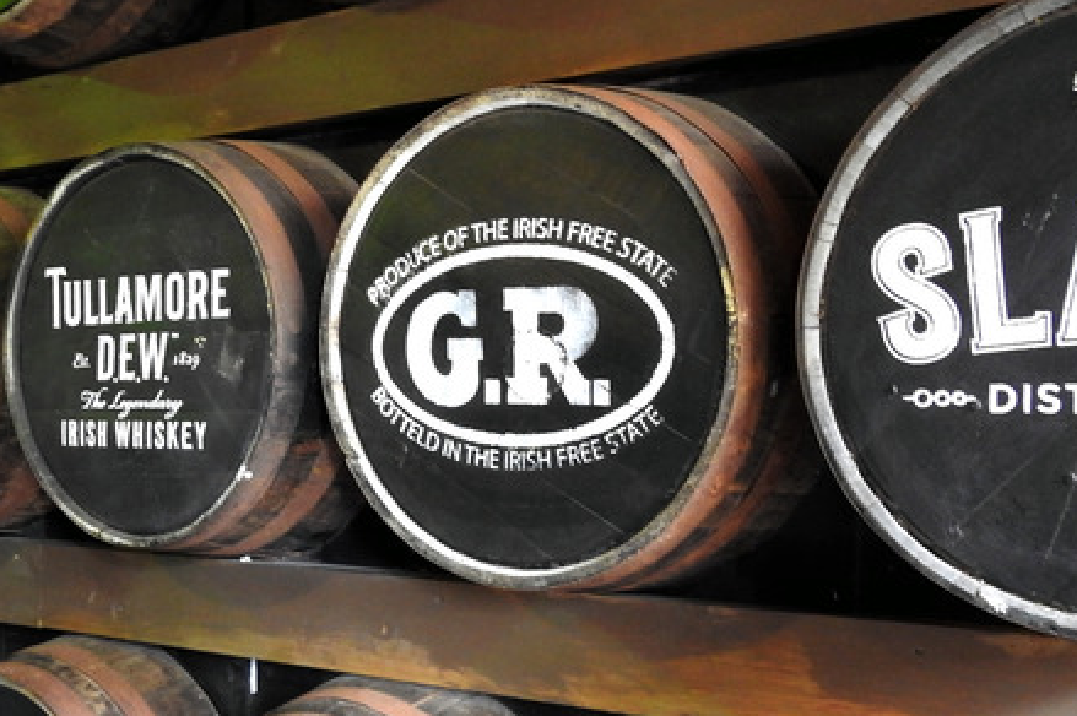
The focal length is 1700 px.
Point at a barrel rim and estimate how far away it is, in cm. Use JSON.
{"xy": [344, 275], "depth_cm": 202.0}
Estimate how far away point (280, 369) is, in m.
2.125
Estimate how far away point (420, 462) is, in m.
1.977
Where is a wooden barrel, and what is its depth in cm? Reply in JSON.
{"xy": [572, 337], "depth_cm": 185.5}
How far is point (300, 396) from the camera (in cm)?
215.7
